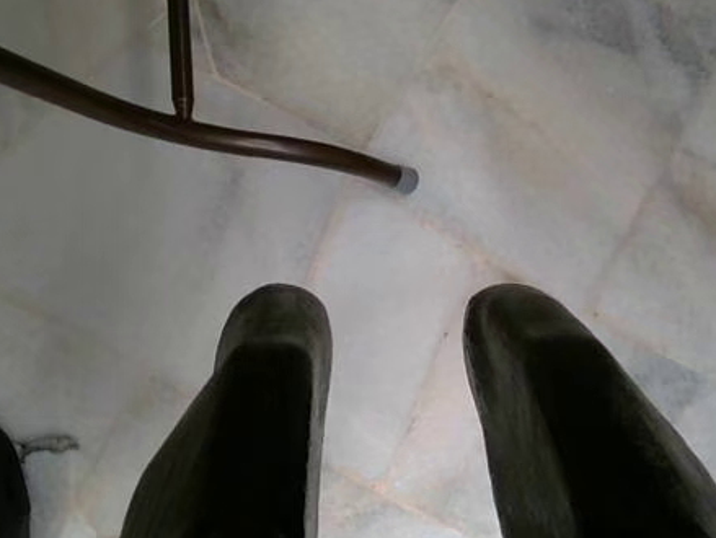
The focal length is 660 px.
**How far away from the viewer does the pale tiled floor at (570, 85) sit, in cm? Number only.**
68.8

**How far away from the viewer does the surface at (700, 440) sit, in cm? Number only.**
66.9

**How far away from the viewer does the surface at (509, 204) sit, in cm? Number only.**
67.5

